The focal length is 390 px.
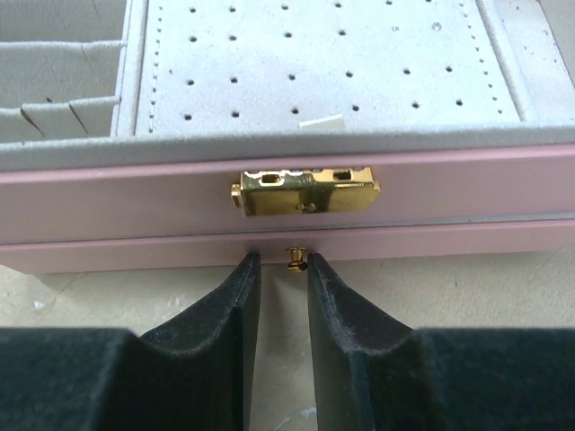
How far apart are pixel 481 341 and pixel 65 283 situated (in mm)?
167

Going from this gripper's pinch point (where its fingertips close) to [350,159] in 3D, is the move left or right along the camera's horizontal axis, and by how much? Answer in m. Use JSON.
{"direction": "right", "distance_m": 0.017}

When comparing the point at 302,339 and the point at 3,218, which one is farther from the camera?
the point at 302,339

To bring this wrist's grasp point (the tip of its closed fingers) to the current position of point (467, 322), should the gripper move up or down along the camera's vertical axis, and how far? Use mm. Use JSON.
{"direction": "down", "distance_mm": 24}

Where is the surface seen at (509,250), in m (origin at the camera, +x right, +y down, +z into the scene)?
(0.088, 0.014, 0.153)

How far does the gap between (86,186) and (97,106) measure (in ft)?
0.07

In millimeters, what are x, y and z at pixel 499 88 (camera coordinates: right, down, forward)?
(60, -36, 110)

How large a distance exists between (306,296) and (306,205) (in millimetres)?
62

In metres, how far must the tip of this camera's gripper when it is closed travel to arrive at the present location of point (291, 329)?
0.03

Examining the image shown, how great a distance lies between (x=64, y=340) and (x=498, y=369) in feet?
0.12

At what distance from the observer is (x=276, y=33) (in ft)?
0.38

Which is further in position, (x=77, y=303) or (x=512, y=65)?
(x=77, y=303)

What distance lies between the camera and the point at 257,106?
0.10 metres

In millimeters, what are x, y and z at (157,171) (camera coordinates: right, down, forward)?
(-31, -10, 94)

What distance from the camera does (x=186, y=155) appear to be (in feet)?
0.30

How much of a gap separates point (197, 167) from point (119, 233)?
0.05 metres

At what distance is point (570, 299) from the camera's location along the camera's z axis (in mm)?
159

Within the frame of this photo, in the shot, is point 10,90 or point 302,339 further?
point 302,339

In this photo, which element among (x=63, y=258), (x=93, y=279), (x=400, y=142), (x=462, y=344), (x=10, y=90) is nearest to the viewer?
(x=462, y=344)

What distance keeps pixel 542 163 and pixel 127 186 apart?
106 mm

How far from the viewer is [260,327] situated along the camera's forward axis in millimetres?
149

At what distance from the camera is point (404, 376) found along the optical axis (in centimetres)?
4.1

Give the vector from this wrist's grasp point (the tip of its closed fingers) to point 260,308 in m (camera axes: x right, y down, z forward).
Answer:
(-0.009, 0.019, 0.005)

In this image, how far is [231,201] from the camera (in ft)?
0.36

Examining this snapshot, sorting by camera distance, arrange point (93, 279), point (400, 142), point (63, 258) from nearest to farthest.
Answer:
point (400, 142) → point (63, 258) → point (93, 279)

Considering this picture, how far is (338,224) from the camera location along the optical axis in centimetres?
12.7

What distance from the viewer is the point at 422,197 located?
113 millimetres
